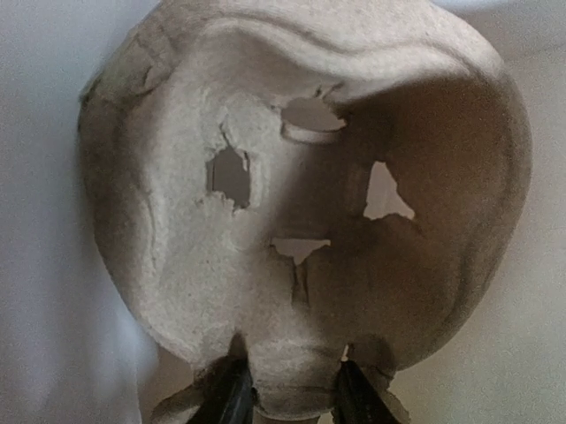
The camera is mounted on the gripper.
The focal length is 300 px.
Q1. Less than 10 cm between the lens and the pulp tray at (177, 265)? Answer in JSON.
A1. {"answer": true}

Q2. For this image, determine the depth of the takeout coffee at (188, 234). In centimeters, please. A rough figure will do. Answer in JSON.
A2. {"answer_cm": null}

